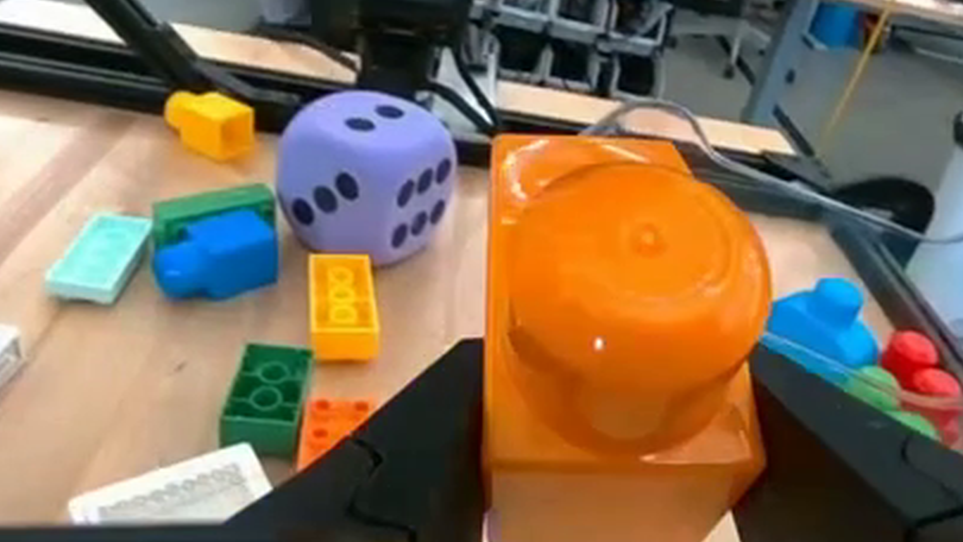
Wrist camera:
If the picture were mirrored top-to-bottom, would the purple die @ (364, 148) then sit nearer the top edge than the green brick @ (265, 405)? no
If this photo were flipped top-to-bottom, would the purple die @ (364, 148) appear to the right or left of the blue brick @ (217, 265)? right
To stop the blue brick @ (217, 265) from being pushed sideways into the purple die @ (364, 148), which side of the blue brick @ (217, 265) should a stopper go on, right or left, as the camera sees it? right
If you crop this photo from the bottom edge upward, is the blue brick @ (217, 265) the last of the two to be cut away, compared with the purple die @ (364, 148)? no
